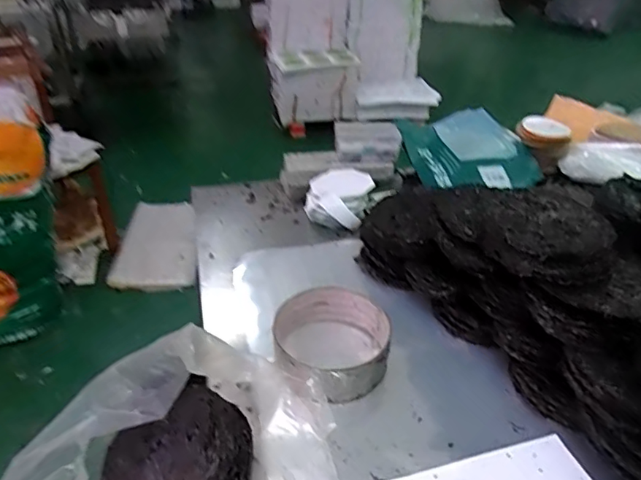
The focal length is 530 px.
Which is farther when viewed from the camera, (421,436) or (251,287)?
(251,287)

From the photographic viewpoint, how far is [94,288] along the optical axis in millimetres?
2024

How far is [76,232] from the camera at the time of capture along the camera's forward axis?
229.4cm

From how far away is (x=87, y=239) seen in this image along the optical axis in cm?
213.0

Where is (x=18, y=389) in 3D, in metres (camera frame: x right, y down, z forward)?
(-0.948, 0.469, 1.673)

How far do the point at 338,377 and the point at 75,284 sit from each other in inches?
61.20

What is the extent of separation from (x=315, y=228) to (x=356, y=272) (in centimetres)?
20.9

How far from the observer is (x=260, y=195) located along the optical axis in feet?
4.63

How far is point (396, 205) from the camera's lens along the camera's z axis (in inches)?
44.49

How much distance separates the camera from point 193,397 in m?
0.79

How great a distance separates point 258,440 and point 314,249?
1.755 ft

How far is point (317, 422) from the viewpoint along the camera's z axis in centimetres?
79.8

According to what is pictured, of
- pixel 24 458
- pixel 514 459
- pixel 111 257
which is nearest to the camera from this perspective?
pixel 24 458

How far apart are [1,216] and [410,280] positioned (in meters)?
1.27

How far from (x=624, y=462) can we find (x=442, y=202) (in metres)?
0.51

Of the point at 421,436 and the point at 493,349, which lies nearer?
the point at 421,436

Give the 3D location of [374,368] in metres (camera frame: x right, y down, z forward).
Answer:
(0.090, 0.215, 0.891)

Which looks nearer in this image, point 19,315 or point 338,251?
point 338,251

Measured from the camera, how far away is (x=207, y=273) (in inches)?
47.22

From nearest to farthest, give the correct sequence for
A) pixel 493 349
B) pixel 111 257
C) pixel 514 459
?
pixel 514 459
pixel 493 349
pixel 111 257

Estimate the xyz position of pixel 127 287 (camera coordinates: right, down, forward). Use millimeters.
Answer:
(-731, 178, 2017)

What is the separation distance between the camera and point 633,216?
44.00 inches

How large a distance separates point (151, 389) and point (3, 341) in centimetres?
121.2
